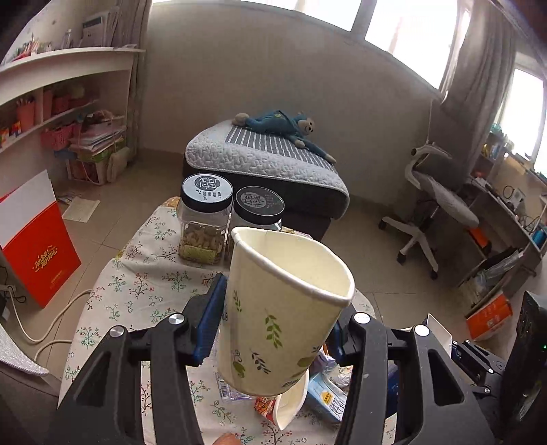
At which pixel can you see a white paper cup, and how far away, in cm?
(280, 308), 7.1 cm

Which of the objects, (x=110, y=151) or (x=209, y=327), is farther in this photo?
(x=110, y=151)

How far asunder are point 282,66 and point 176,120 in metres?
0.678

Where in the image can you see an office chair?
[434,205]

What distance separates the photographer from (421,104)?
0.945 metres

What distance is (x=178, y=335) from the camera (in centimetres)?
6.8

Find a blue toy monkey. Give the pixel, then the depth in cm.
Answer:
[284, 127], 84.6 cm

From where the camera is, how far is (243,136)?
2.442 feet

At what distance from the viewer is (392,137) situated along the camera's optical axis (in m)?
1.122

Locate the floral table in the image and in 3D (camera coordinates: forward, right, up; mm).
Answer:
[137, 284], at (336, -252, -110)

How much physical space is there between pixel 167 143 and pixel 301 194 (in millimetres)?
969

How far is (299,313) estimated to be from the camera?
0.226 ft

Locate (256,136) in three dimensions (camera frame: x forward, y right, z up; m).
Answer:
(0.795, -0.050, 0.362)

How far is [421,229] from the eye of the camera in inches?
45.43

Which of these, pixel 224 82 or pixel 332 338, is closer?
pixel 332 338

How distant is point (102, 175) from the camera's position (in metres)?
0.853

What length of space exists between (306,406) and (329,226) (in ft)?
3.248

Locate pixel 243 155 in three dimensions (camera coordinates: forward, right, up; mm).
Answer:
(625, -80, 218)

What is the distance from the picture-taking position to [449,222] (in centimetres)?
117.3

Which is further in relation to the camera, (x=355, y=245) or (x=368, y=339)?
(x=355, y=245)

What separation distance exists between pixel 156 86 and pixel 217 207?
1.115 meters

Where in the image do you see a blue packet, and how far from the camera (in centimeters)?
[325, 394], 24.8 centimeters
